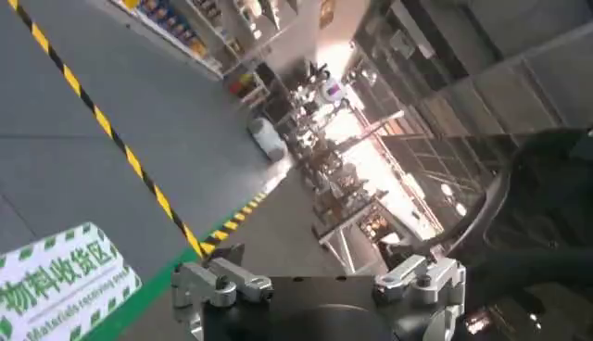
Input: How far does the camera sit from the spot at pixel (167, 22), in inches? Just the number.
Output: 97.7
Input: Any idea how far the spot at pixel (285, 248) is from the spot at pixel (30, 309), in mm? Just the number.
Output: 1682
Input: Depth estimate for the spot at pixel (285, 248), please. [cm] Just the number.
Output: 213.9
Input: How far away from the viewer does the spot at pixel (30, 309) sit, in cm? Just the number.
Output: 51.9
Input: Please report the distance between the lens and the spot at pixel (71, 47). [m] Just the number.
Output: 1.269
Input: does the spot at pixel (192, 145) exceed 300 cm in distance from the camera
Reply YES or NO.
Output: NO
